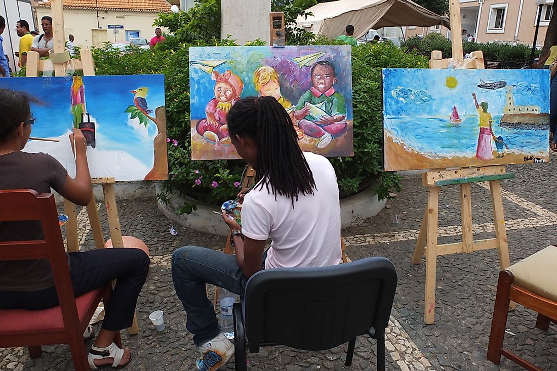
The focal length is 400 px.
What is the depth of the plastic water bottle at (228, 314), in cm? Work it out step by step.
Opposite edges: (228, 291), (227, 338)
Physical size ≈ 27.5 cm
Apparent size = sqrt((228 - 227)^2 + (338 - 291)^2) = 47 px
Depth = focal length * physical size / apparent size = 400 * 27.5 / 47 = 234.0 cm
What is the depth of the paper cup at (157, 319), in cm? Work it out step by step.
Opposite edges: (157, 310), (157, 331)
Physical size ≈ 12.4 cm
Apparent size = 331 - 310 = 21 px
Depth = focal length * physical size / apparent size = 400 * 12.4 / 21 = 236.2 cm
